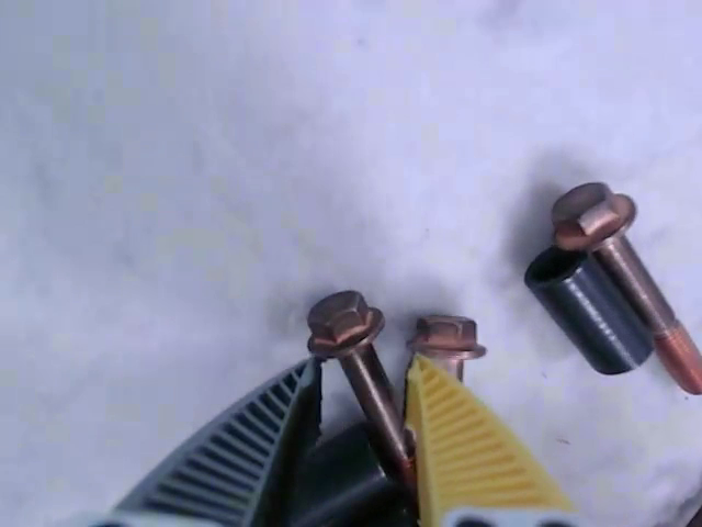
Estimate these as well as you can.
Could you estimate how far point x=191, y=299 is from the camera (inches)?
5.1 inches
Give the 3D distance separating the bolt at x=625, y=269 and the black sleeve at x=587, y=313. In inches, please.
0.6 inches
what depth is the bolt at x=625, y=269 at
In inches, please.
5.2 inches
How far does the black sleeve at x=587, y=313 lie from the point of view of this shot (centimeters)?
12.8 centimeters
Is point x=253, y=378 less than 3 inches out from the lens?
nope
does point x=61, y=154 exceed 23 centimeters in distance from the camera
nope
